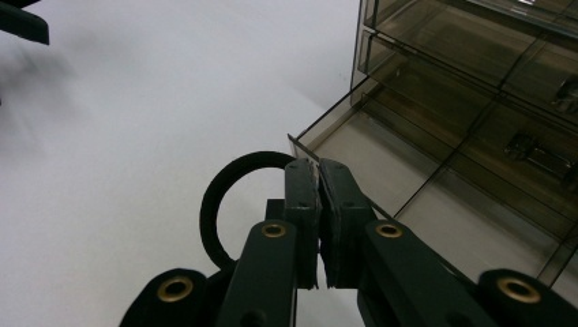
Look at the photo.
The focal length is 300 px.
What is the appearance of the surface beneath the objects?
A plain, whitish surface.

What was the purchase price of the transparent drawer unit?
The photo cannot show that.

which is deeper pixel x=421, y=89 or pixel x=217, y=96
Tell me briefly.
That's pixel x=217, y=96.

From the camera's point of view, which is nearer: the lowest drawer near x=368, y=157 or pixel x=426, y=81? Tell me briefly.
pixel x=426, y=81

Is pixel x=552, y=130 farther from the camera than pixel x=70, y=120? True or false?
false

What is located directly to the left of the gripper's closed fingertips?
A black, curved, ring-like object is next to the fingertips on their left.

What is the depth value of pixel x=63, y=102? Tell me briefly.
Estimated at 27.5 centimeters.

